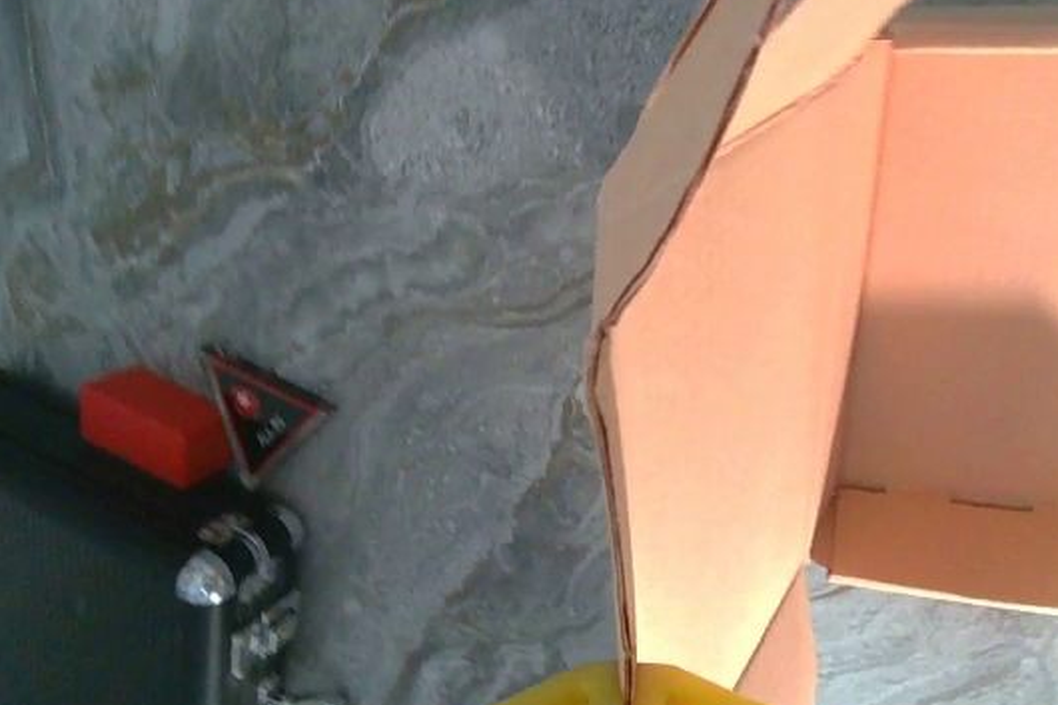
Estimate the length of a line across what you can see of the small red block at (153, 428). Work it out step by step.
Actual size ~ 4.0 cm
Opposite edges: (135, 465), (176, 385)
Size in pixels = sqrt((176 - 135)**2 + (465 - 385)**2) = 90 px
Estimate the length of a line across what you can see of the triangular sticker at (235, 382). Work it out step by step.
Actual size ~ 5.9 cm
Opposite edges: (204, 348), (292, 446)
Size in pixels = sqrt((292 - 204)**2 + (446 - 348)**2) = 132 px
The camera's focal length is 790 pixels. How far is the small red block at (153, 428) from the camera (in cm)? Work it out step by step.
Depth = focal length * actual size / size in pixels = 790 * 4.0 / 90 = 35.1 cm
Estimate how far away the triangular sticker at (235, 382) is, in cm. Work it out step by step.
Depth = focal length * actual size / size in pixels = 790 * 5.9 / 132 = 35.3 cm
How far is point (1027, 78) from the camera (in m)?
0.190
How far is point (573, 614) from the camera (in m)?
0.335
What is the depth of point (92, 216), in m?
0.348
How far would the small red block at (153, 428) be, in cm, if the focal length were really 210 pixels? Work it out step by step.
Depth = focal length * actual size / size in pixels = 210 * 4.0 / 90 = 9.3 cm
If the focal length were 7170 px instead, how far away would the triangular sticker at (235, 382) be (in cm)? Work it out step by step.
Depth = focal length * actual size / size in pixels = 7170 * 5.9 / 132 = 320.5 cm
